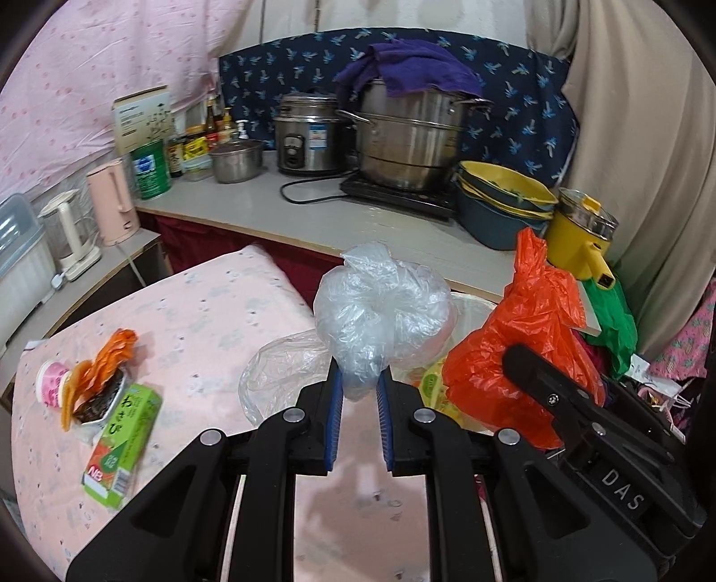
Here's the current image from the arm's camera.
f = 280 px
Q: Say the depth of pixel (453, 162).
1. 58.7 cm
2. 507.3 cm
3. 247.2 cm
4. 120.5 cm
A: 1.
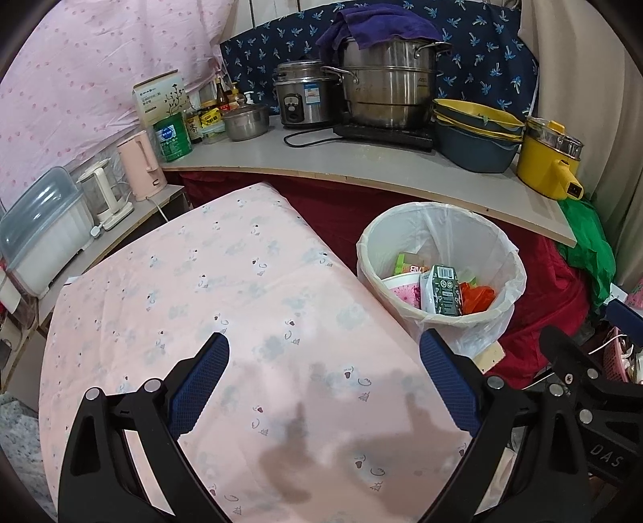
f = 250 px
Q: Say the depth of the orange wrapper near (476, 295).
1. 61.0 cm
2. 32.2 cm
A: 2.
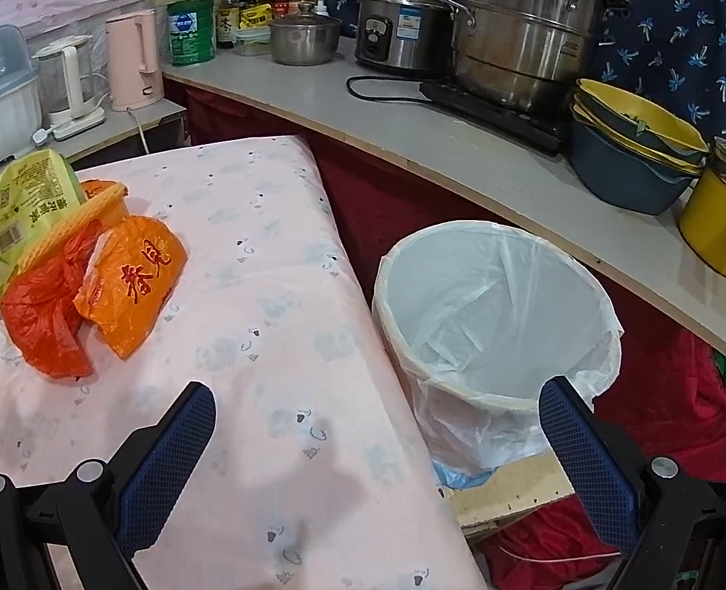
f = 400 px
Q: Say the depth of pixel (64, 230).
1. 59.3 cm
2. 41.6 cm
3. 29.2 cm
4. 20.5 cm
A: 3.
